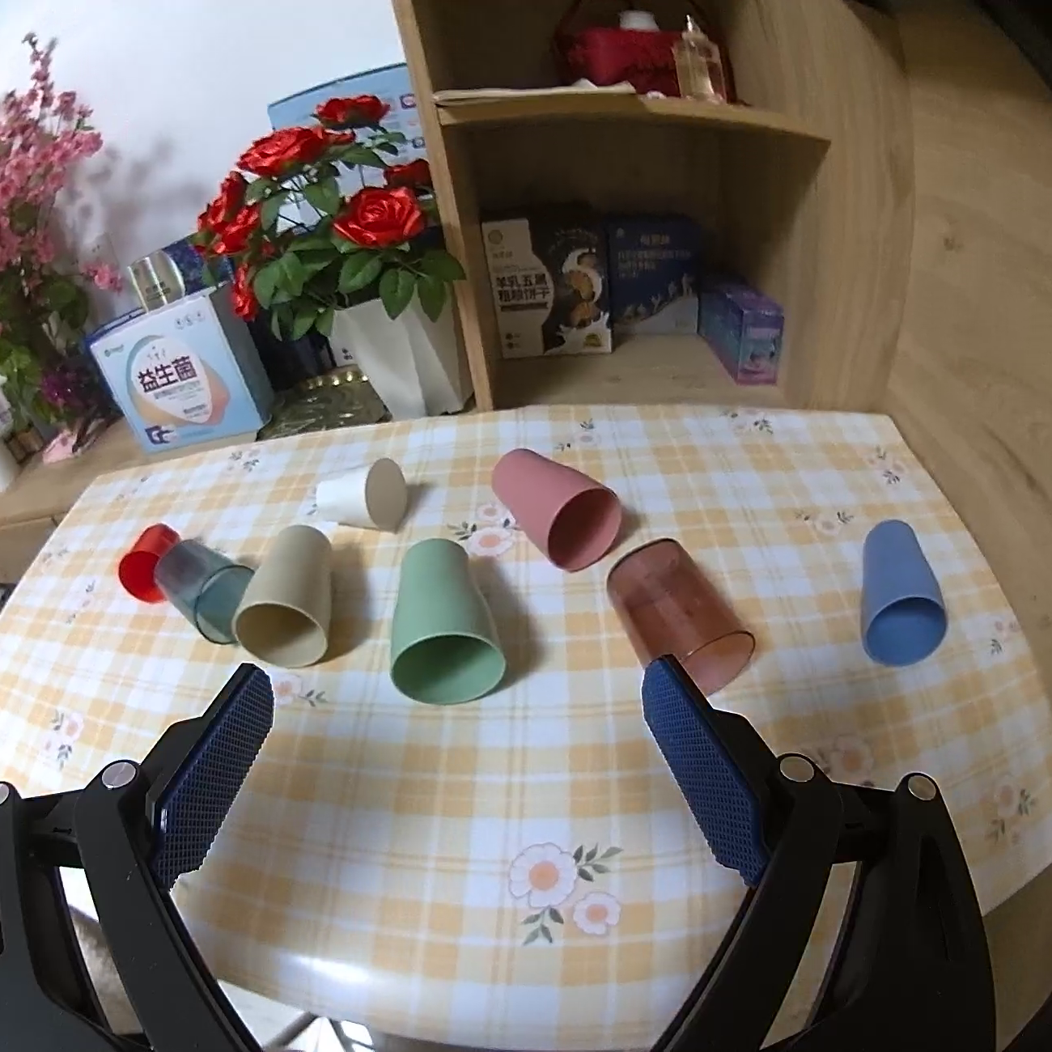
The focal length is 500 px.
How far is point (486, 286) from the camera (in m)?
0.60
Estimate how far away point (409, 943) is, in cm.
21.0
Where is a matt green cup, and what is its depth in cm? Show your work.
Location: (445, 651)
Edge pixels: (448, 540), (448, 704)
Apparent size = 704 - 540 = 164 px
True size ≈ 11.5 cm
Distance = focal length · true size / apparent size = 500 · 11.5 / 164 = 35.1 cm
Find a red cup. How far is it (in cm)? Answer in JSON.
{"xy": [158, 538], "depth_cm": 45.3}
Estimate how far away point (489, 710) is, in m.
0.31
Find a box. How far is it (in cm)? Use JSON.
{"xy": [549, 279], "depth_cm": 63.6}
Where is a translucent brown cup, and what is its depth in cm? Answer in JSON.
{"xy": [670, 608], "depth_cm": 27.2}
